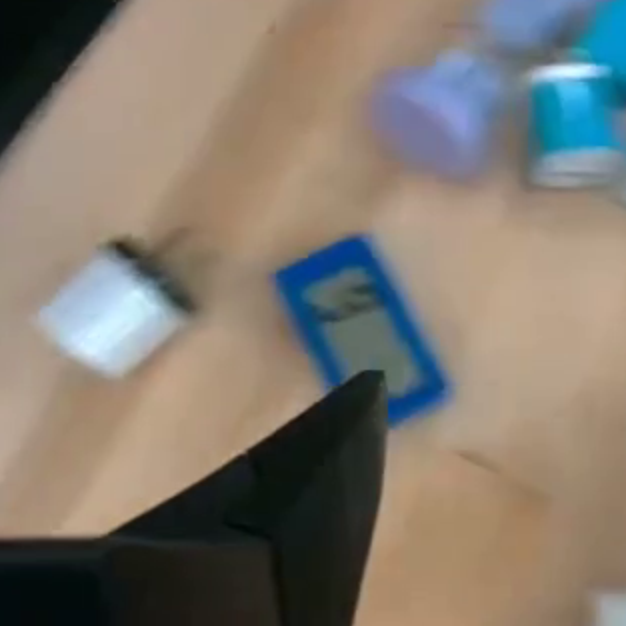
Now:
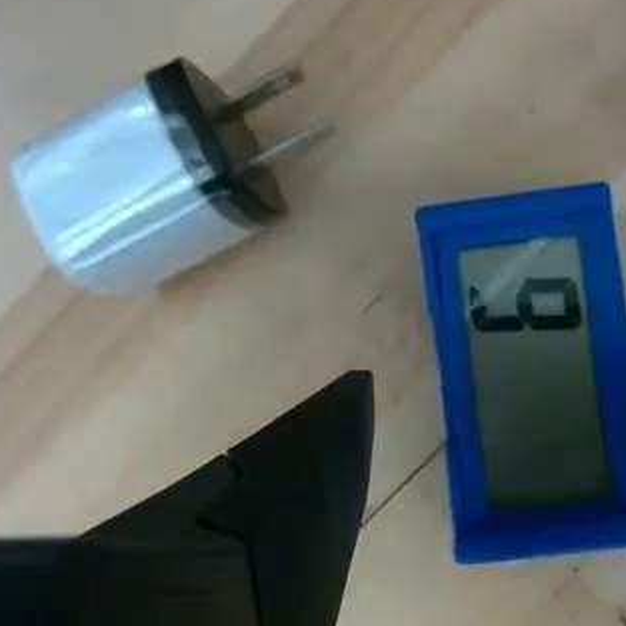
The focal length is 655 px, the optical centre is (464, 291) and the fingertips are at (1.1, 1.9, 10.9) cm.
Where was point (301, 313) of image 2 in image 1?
[225, 358]
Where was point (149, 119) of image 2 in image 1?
[111, 265]
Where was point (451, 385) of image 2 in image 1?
[321, 357]
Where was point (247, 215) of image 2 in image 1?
[182, 310]
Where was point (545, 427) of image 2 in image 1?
[380, 362]
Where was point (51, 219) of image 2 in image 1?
[70, 336]
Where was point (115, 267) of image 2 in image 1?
[116, 353]
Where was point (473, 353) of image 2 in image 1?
[327, 337]
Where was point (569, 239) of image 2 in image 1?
[358, 264]
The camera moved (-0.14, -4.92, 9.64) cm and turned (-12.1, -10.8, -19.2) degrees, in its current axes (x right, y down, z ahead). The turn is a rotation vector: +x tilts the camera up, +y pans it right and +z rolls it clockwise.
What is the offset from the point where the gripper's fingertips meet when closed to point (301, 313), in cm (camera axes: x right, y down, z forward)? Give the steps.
Match in image 1: (225, 358)
Lens distortion: small
Without the rotation = (225, 358) rotated by (12.1, 10.8, 19.2) degrees = (368, 162)
Disparity in y = 162 - 313 = -151 px
Pixels from centre = 162 - 291 = -129 px
Depth = (focal length * move down - pixels from centre * move ahead) / disparity = (655 * (-4.92) - (-129) * 9.64) / (-151) = (-3222.6 - (-1243.56)) / (-151) = -1979.04 / (-151) = 13.1 cm
Right of the camera = (x - centre x) * depth / focal length = (301 - 464) * 13.1 / 655 = -3.3 cm
Down from the camera = (y - centre y) * depth / focal length = (313 - 291) * 13.1 / 655 = 0.4 cm
Offset = (right, down, depth) - fingertips = (-3.3, 0.4, 13.1) - (1.1, 1.9, 10.9) = (-4.4, -1.5, 2.2) cm
Is that point where the fingertips would close? no
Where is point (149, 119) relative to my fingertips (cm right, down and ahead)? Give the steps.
Match in image 1: (111, 265)
Lens distortion: small
Without the rotation = (111, 265) rotated by (12.1, 10.8, 19.2) degrees = (292, 40)
Disparity in x = 292 - 149 = 143 px
Pixels from centre = 292 - 464 = -172 px
Depth = (focal length * move right - pixels from centre * move ahead) / disparity = (655 * (-0.14) - (-172) * 9.64) / 143 = (-91.7 - (-1658.08)) / 143 = 1566.38 / 143 = 11.0 cm
Right of the camera = (x - centre x) * depth / focal length = (149 - 464) * 11.0 / 655 = -5.3 cm
Down from the camera = (y - centre y) * depth / focal length = (119 - 291) * 11.0 / 655 = -2.9 cm
Offset = (right, down, depth) - fingertips = (-5.3, -2.9, 11.0) - (1.1, 1.9, 10.9) = (-6.4, -4.8, 0.1) cm
Is that point where the fingertips would close? no
